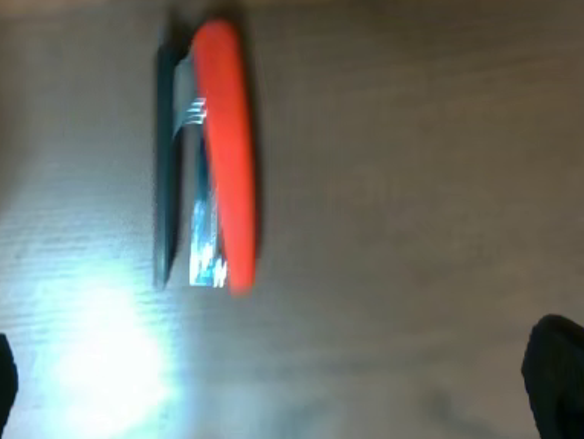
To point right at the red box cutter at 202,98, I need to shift 0.7 in to the left and 1.0 in up.
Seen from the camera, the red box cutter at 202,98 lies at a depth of 7.0 in.
